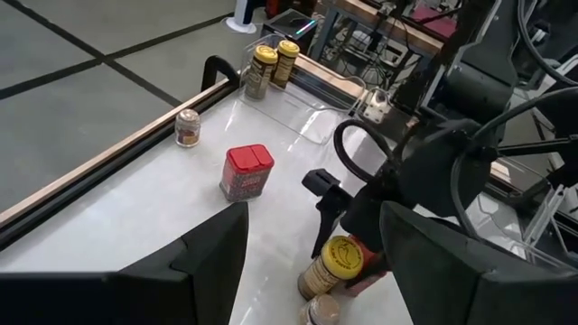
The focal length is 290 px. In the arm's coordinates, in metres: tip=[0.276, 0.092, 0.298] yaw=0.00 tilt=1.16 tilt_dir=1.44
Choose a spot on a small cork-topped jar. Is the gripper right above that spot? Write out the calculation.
Small cork-topped jar: pixel (318, 310)
Spot straight below the gripper: below the picture
Gap right in the picture ~ 0.098 m
Gap up in the picture ~ 0.061 m
Picture right, in the arm's axes = (cos(yaw), sin(yaw)) = (cos(0.00), sin(0.00)) = (1.000, 0.000)
Picture up, in the arm's axes = (-sin(yaw), cos(yaw)) = (0.000, 1.000)
Move = gap right * picture right + gap up * picture up = 0.098 * (1.000, 0.000) + 0.061 * (0.000, 1.000) = (0.098, 0.061) m
Goal = tip + move = (0.276, 0.092) + (0.098, 0.061) = (0.374, 0.153) m
Length of the move = sqrt(0.098**2 + 0.061**2) = 0.115 m
Lined up (within 0.02 m)? 0.115 >= 0.02, so no
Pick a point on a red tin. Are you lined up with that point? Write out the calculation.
Red tin: pixel (363, 284)
Spot straight below the gripper: below the picture
Gap right in the picture ~ 0.166 m
Gap up in the picture ~ 0.100 m
Picture right, in the arm's axes = (cos(yaw), sin(yaw)) = (cos(0.00), sin(0.00)) = (1.000, 0.000)
Picture up, in the arm's axes = (-sin(yaw), cos(yaw)) = (0.000, 1.000)
Move = gap right * picture right + gap up * picture up = 0.166 * (1.000, 0.000) + 0.100 * (0.000, 1.000) = (0.166, 0.100) m
Goal = tip + move = (0.276, 0.092) + (0.166, 0.100) = (0.442, 0.192) m
Length of the move = sqrt(0.166**2 + 0.100**2) = 0.194 m
Lined up (within 0.02 m)? 0.194 >= 0.02, so no
